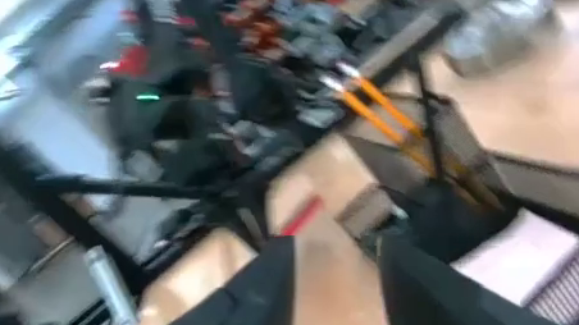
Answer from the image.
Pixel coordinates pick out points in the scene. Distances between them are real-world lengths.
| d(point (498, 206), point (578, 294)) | 9.2 cm |
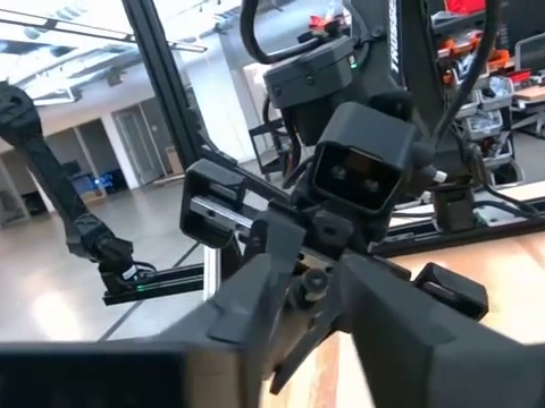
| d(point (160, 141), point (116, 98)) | 76.7 cm |
